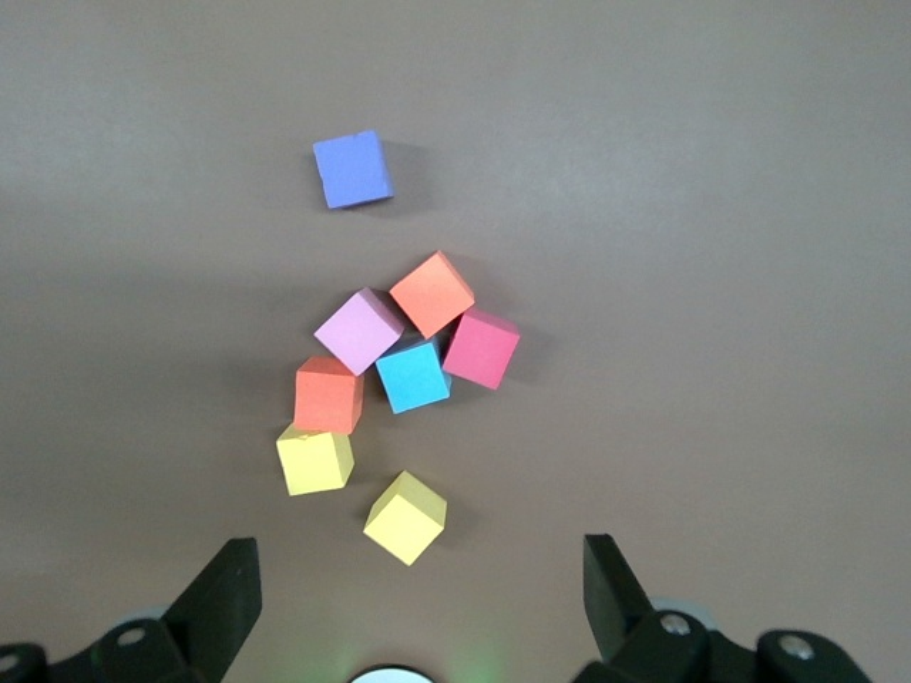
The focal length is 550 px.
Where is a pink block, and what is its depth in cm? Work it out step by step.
Position in the image: (486, 340)
Endpoints: (454, 337), (508, 359)
Apparent span = sqrt((508 - 454)**2 + (359 - 337)**2) = 58 px
Physical span ~ 5.7 cm
Distance from the camera = focal length * physical span / apparent span = 550 * 5.7 / 58 = 54.1 cm
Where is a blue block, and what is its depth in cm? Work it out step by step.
Position in the image: (349, 162)
Endpoints: (345, 136), (361, 203)
Apparent span = sqrt((361 - 345)**2 + (203 - 136)**2) = 69 px
Physical span ~ 6.0 cm
Distance from the camera = focal length * physical span / apparent span = 550 * 6.0 / 69 = 47.8 cm
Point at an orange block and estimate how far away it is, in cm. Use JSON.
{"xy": [330, 392], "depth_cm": 55.1}
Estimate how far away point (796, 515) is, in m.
0.633
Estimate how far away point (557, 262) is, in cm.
57.4
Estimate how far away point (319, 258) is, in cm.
57.9
